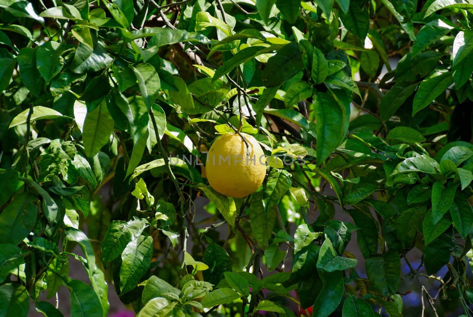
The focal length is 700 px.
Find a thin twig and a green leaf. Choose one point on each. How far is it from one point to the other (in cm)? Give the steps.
Thin twig: pixel (28, 137), depth ≈ 97.8 cm
Green leaf: pixel (91, 268), depth ≈ 96.1 cm
Offset across the image ≈ 20.3 cm
Depth offset = 97.8 − 96.1 = 1.7 cm
Distance = √(offset across the image² + depth offset²) = √(20.3² + 1.7²) = 20.4 cm
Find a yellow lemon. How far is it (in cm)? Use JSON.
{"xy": [235, 165], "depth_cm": 108.6}
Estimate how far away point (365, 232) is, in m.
1.199
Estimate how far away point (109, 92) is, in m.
0.869
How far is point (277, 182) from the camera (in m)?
1.146
